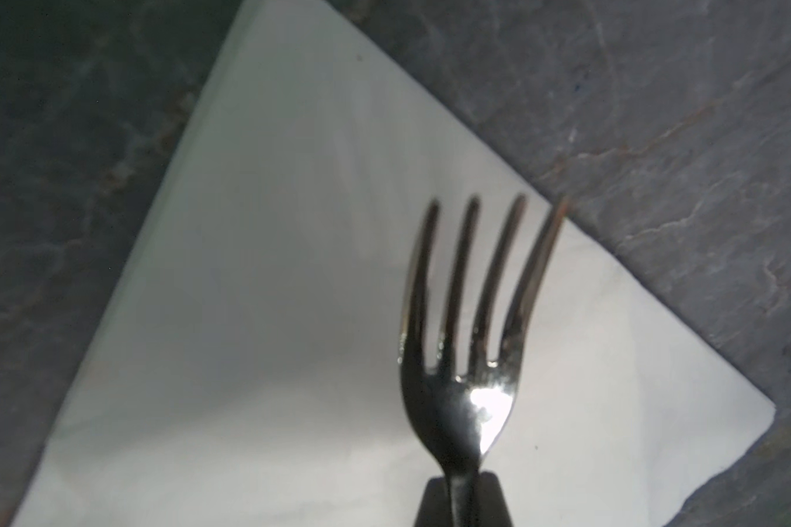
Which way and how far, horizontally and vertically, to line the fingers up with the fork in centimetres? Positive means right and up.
0.2, 2.9
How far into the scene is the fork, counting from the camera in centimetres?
8.1
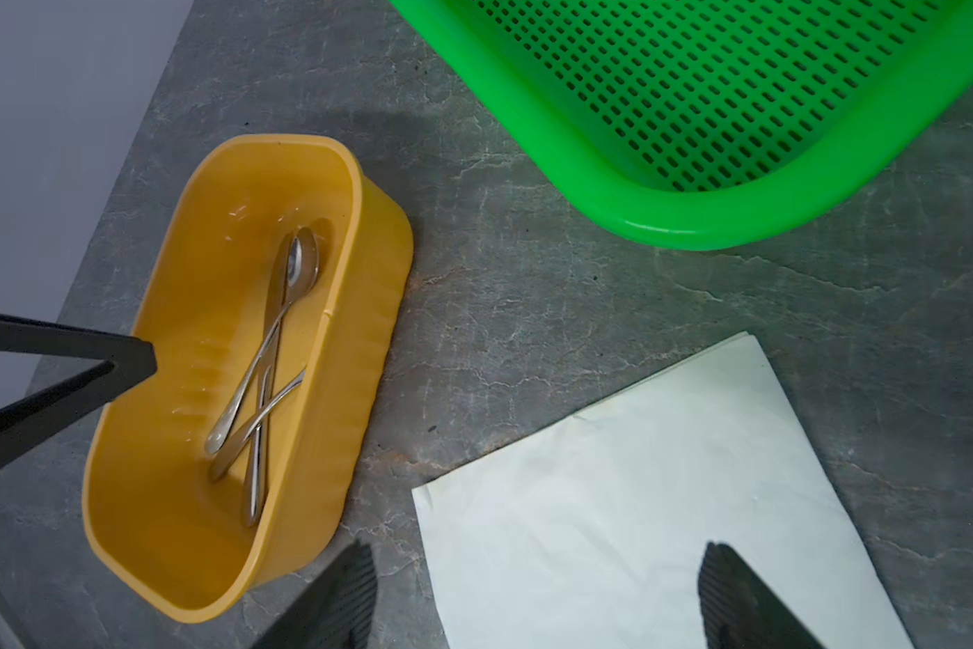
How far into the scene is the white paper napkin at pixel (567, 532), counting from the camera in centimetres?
22.8
